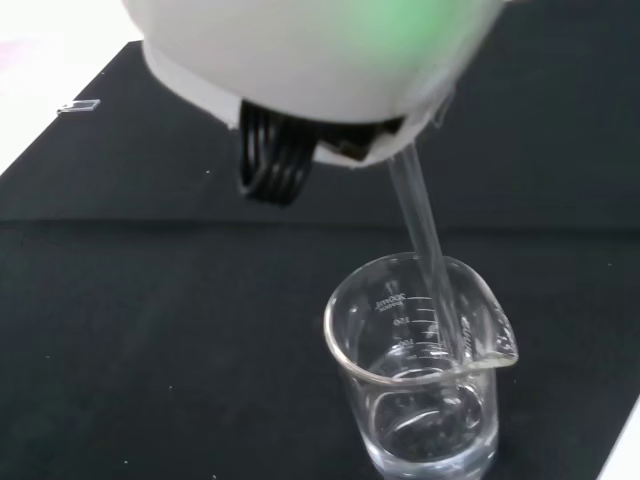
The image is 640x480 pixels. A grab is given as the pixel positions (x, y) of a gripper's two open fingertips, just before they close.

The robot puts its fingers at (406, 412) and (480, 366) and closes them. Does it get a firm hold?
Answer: No

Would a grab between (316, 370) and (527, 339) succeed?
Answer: Yes

